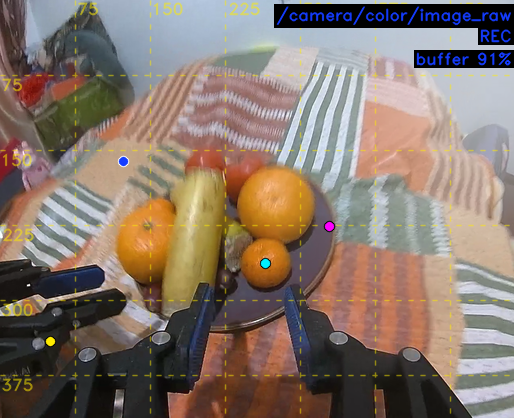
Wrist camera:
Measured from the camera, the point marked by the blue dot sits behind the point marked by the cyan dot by 180 mm.
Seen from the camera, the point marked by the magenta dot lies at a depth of 204 mm.
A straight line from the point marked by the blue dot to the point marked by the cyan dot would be 308 mm long.
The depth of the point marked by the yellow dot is 71 mm.
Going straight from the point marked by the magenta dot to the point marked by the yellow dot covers 209 mm.
